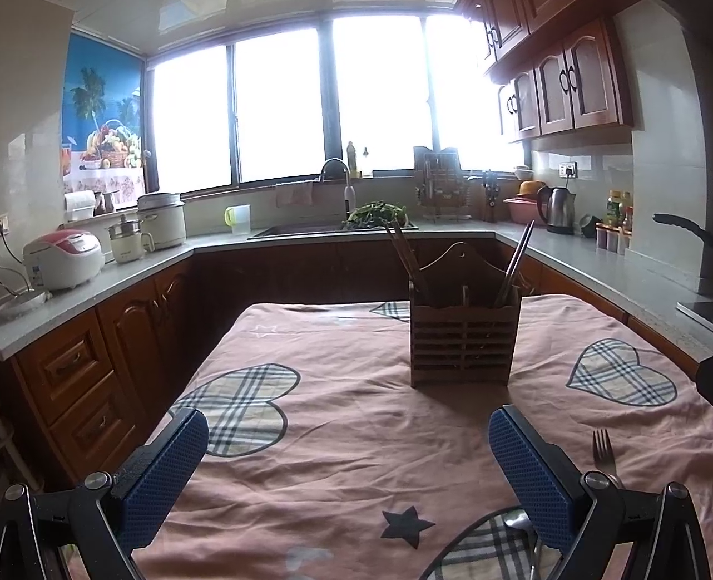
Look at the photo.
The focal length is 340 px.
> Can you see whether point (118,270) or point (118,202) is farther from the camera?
Point (118,202)
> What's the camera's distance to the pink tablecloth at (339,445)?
Around 0.34 metres
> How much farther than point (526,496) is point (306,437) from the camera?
Around 0.28 metres
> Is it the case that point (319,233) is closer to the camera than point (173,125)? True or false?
True
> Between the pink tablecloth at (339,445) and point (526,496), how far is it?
Around 0.30 metres
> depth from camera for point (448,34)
Around 1.82 metres
